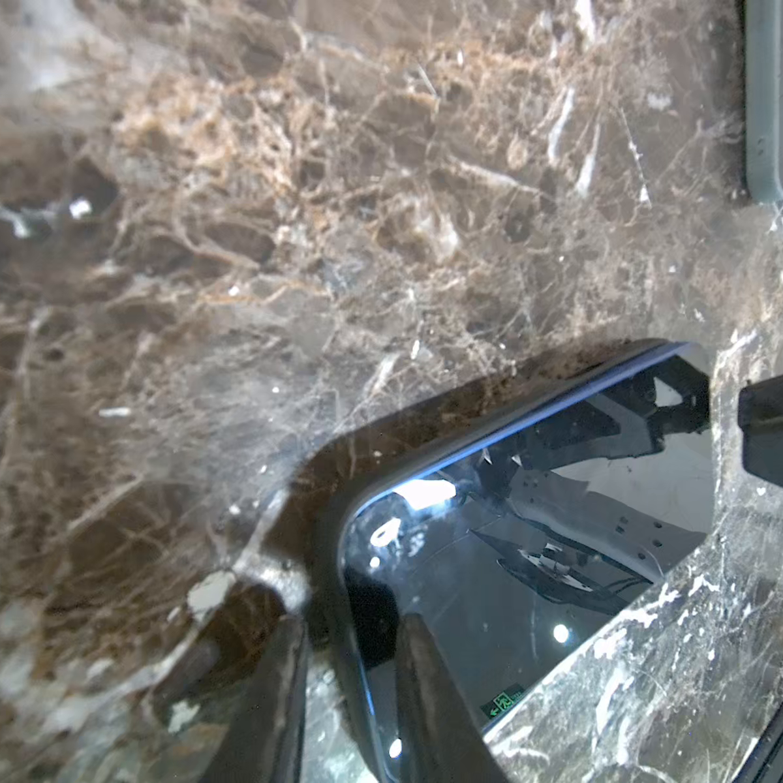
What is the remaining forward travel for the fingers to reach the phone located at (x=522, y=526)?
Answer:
about 2.7 centimeters
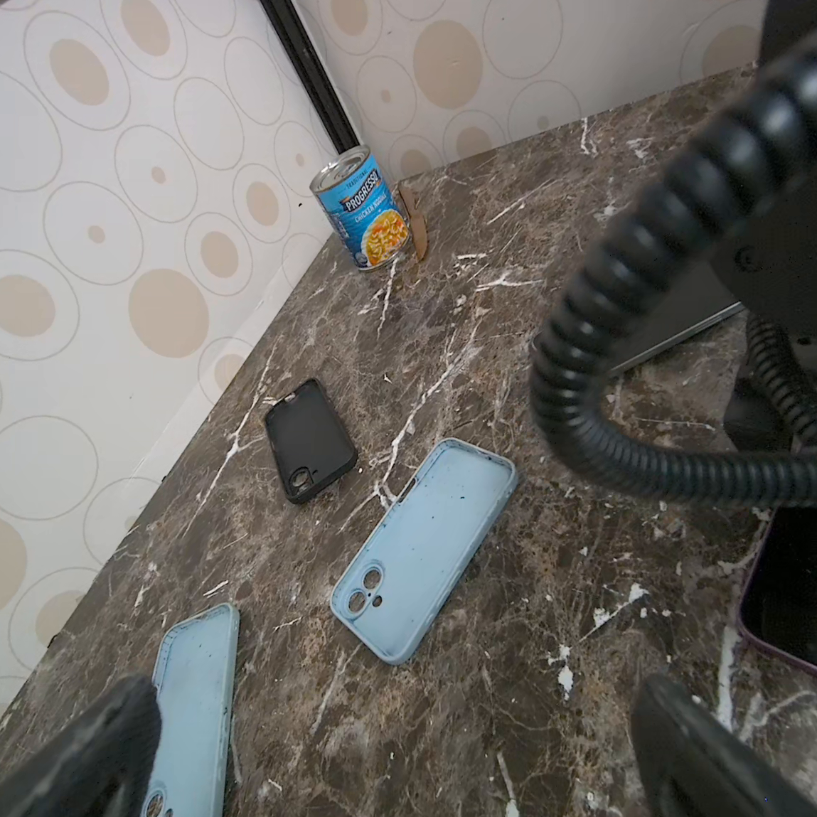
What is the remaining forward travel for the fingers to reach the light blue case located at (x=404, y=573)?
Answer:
about 19.0 centimeters
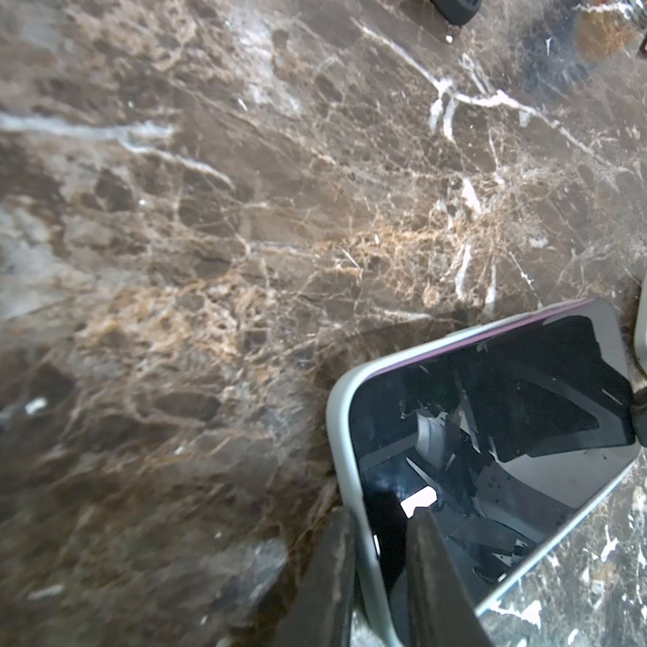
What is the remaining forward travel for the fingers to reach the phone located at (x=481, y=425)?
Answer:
about 3.2 centimeters
